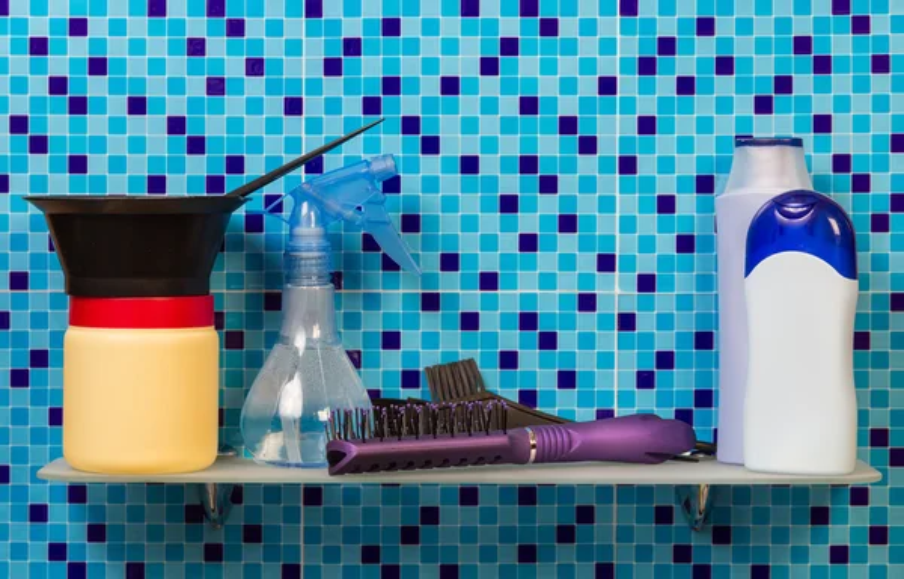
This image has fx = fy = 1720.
I need the actual distance from the yellow jar at x=140, y=385 to the black plastic bowl at x=137, y=242, not the on-screen one. Give it in inches. No need to be exact.
Answer: About 3 in apart.
Say the depth of the black plastic bowl at x=137, y=242. Give it in inches. No need to be exact.
Answer: About 41 in from the camera.
Say the depth of the spot at pixel x=883, y=383. Give it in inches. No need to be exact.
Answer: The spot at pixel x=883, y=383 sits about 46 in away.
For the log: distance between the plastic spray bottle at x=311, y=318 and the spot at pixel x=883, y=383? Give it in inches. No need to be exact.
Answer: ~15 in
Compute the depth of the purple hair brush at x=490, y=439 in camera coordinates. Give it in inches. No need to be exact.
Answer: 42 in, roughly.
